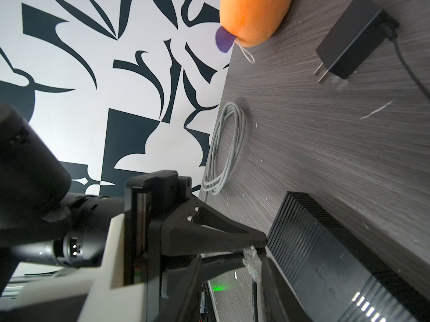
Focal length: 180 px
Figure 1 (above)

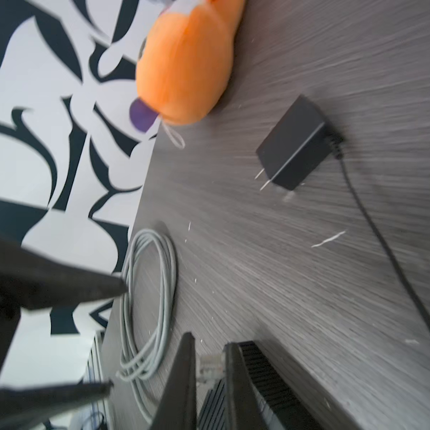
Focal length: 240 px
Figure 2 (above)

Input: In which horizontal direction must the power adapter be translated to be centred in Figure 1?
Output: left
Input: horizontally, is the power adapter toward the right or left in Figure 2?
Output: right
